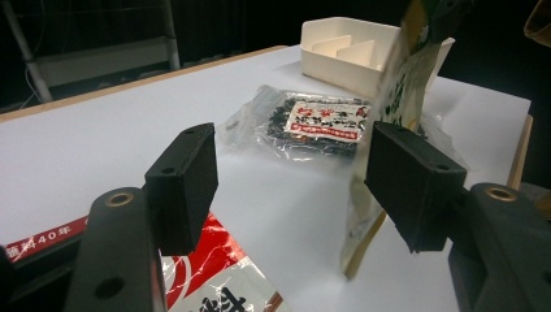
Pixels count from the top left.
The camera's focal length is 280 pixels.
Check: the spot at pixel (139, 156) nearer than 0.1 m to camera? (Y/N)
=> N
Quick one: how much further out is the spot at pixel (230, 40) than the spot at pixel (260, 70) (metres)?
=> 2.098 m
Does the spot at pixel (42, 40) or the spot at pixel (148, 85) sit farther from the camera?
=> the spot at pixel (42, 40)
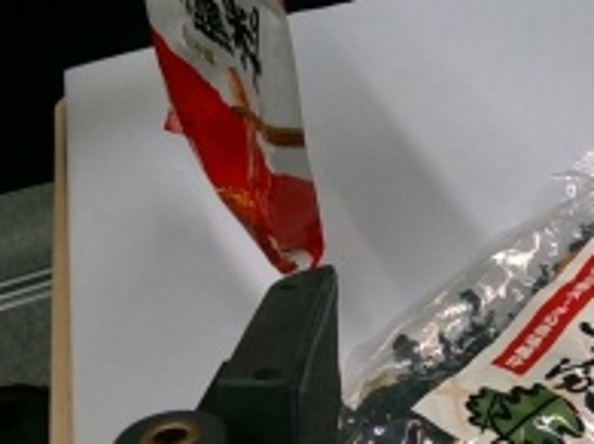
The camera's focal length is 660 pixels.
Check: the spot at pixel (150, 165) nearer than 0.6 m to camera? (Y/N)
=> Y
Quick one: how much further out is the spot at pixel (111, 150) than the spot at pixel (379, 263) (metres)?
=> 0.124 m
Does the spot at pixel (269, 433) or the spot at pixel (510, 299) sit farther from the camera?
=> the spot at pixel (510, 299)
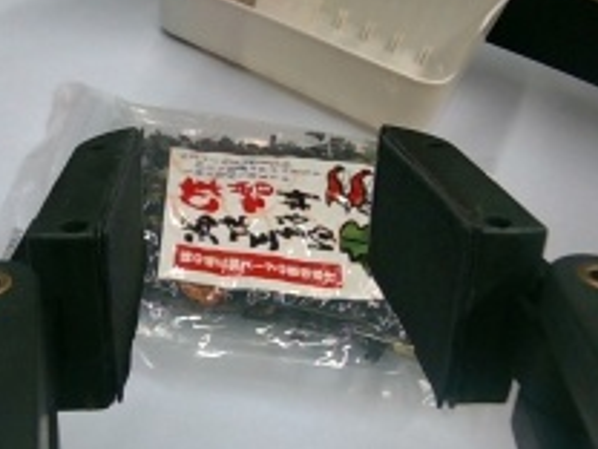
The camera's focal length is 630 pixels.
Check: the spot at pixel (380, 10) nearer than 0.25 m to camera? (Y/N)
=> N
Quick one: how much further out is the spot at pixel (527, 119) than the spot at pixel (435, 424) (metres)?
=> 0.228 m
Does the spot at pixel (271, 105) or the spot at pixel (590, 361) sit farther from the camera?
=> the spot at pixel (271, 105)
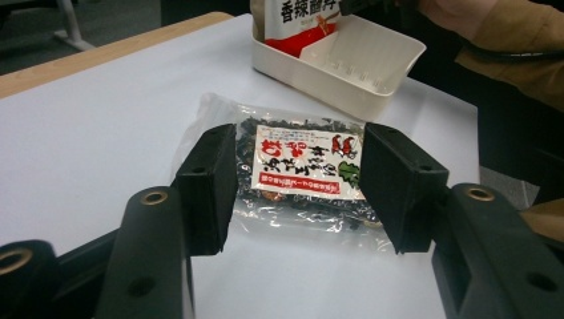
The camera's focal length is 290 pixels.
Check: the spot at pixel (43, 75) nearer than 0.2 m to camera? (Y/N)
=> N
Quick one: how much further out is the spot at pixel (119, 117) than the spot at pixel (140, 235) (metres)?
=> 0.262 m
Does the spot at pixel (209, 249) or the spot at pixel (330, 48) sit farther from the camera?
=> the spot at pixel (330, 48)
